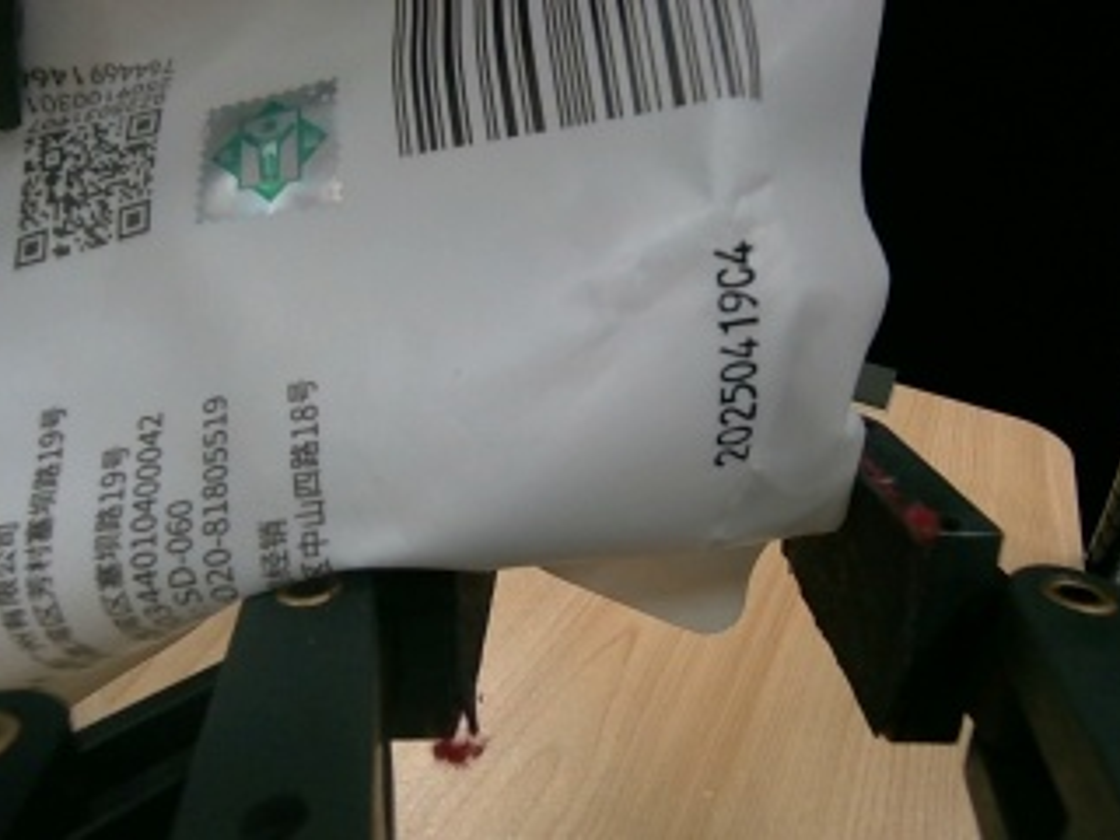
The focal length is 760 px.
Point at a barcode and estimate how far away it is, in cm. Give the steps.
Position in the image: (516, 68)
Edge pixels: (393, 79), (759, 49)
Size in the image = sqrt((759 - 393)^2 + (79 - 49)^2) = 367 px
Physical size ≈ 3.0 cm
Distance from the camera = focal length * physical size / size in the image = 760 * 3.0 / 367 = 6.2 cm
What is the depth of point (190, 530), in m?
0.062
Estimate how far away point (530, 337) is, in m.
0.061
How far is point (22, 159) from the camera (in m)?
0.065
